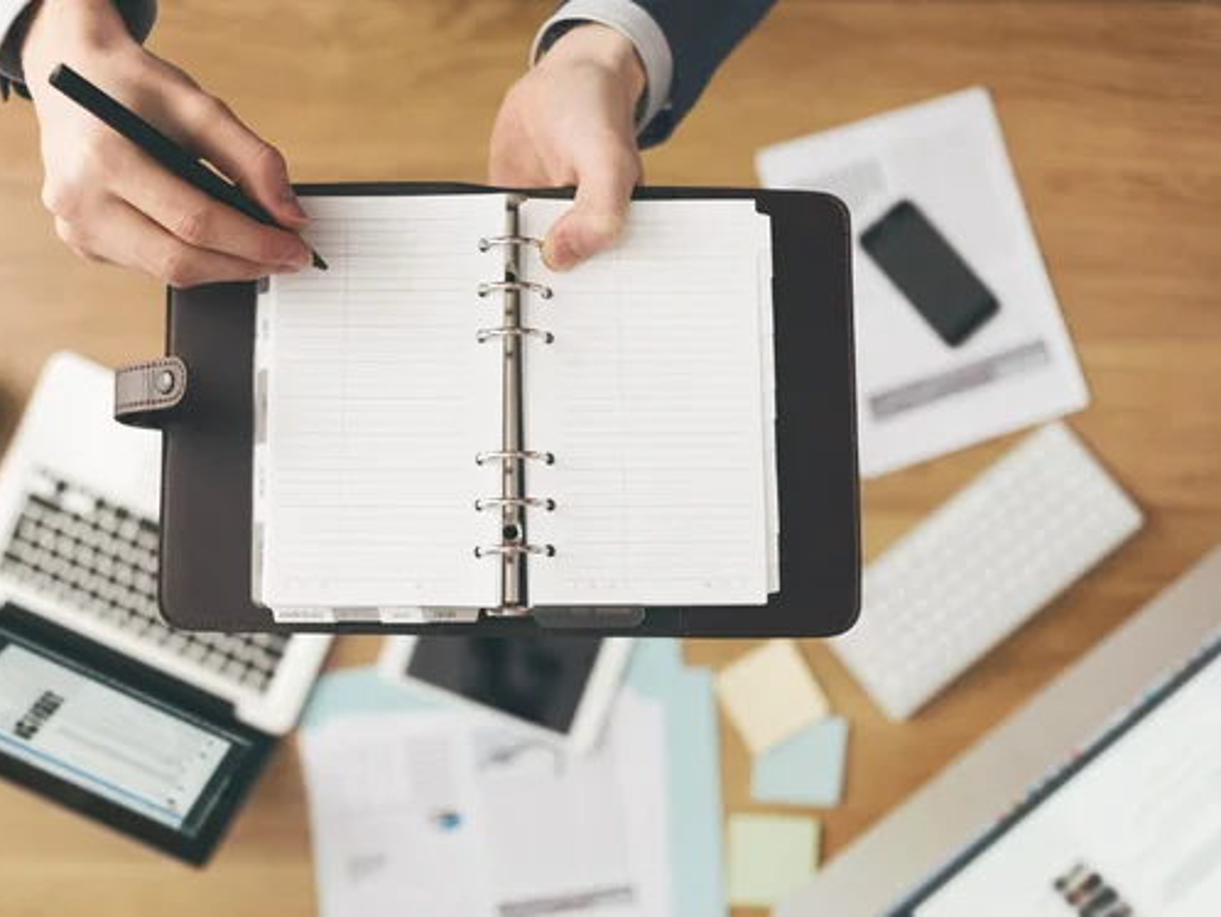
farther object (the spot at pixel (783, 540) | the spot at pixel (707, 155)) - the spot at pixel (707, 155)
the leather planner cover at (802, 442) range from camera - 28.9 inches
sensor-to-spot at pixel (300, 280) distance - 28.3 inches
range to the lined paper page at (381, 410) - 27.9 inches
